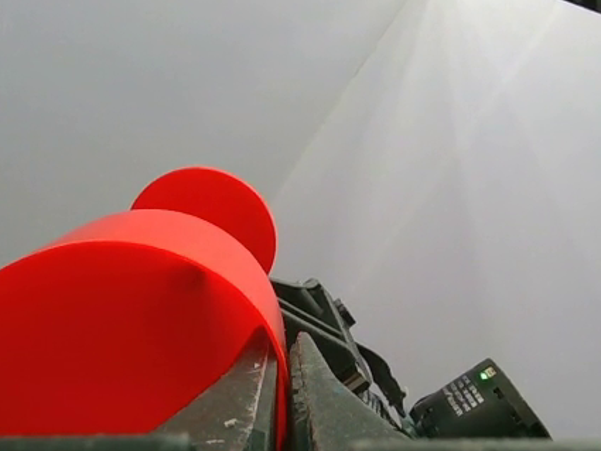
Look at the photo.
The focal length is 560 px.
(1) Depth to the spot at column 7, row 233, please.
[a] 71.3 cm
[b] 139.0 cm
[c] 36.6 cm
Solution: a
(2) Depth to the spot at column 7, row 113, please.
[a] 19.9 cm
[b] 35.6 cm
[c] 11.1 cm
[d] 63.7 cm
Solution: d
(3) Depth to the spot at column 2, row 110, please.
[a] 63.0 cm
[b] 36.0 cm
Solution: a
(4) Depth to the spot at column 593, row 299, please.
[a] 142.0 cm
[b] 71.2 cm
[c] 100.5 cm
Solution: b
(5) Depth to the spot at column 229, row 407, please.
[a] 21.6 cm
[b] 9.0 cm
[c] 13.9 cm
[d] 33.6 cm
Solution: b
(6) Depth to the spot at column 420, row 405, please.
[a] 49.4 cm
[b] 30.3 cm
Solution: b
